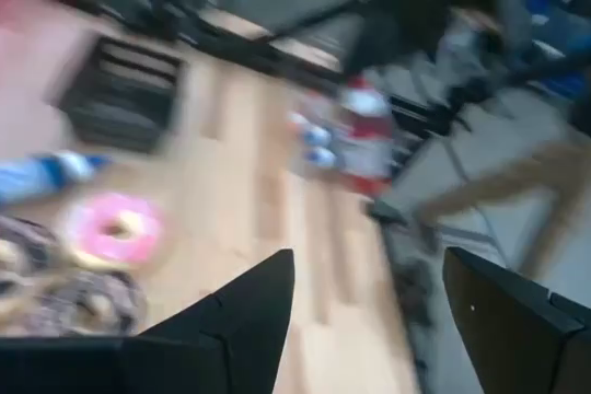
How much more forward travel do the fingers need to be level with the bottle located at (x=31, y=178)? Tell me briefly.
204 mm more.

Operator check: the bottle located at (x=31, y=178) left or right of TCP? Answer in a sentence.
Pretty sure it's left.

